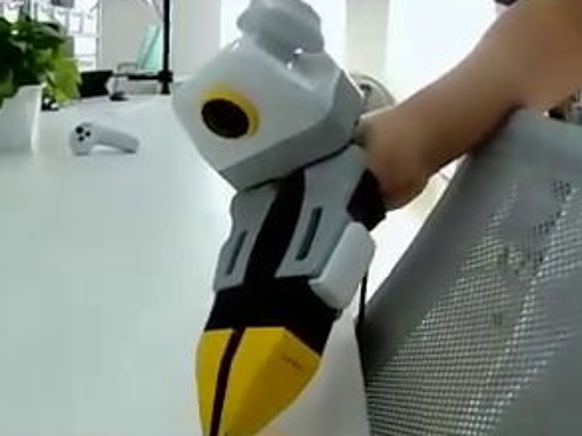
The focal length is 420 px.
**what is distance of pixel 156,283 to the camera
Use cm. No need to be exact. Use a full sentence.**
The camera depth at pixel 156,283 is 31 cm.

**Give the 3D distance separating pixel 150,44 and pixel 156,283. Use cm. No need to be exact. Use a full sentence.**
Measured point to point, pixel 150,44 and pixel 156,283 are 208 cm apart.

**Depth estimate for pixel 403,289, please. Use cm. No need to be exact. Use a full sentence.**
Along the camera's viewing axis, pixel 403,289 is 29 cm out.

